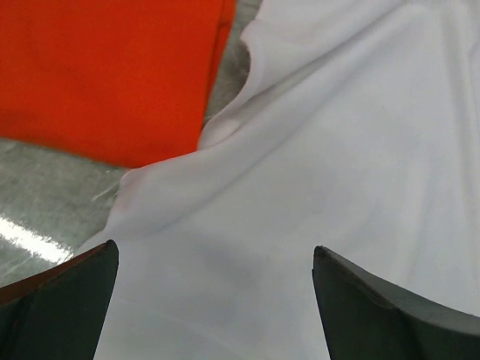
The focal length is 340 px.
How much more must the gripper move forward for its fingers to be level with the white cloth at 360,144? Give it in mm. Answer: 170 mm
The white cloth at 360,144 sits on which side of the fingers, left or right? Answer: Right
